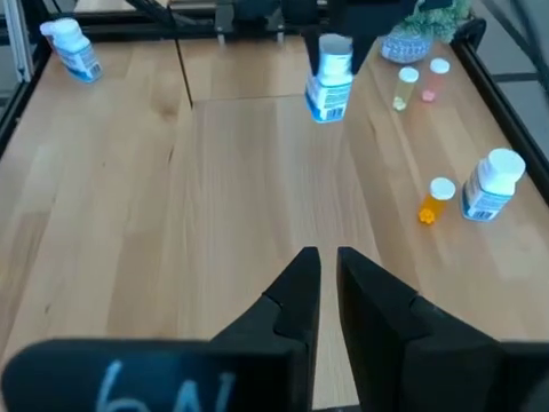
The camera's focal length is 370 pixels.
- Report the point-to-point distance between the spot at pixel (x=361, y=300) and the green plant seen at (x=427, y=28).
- Roughly 59.5 cm.
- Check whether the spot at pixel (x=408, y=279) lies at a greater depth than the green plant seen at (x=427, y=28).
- No.
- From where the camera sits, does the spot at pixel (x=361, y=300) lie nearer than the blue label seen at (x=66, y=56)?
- Yes.
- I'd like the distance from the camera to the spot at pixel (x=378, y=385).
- Roughly 7.3 cm.
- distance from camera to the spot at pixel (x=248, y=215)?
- Roughly 40.2 cm.
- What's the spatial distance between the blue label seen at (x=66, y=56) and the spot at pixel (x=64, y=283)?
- Roughly 37.4 cm.
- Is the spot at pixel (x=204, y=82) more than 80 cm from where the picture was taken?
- No.
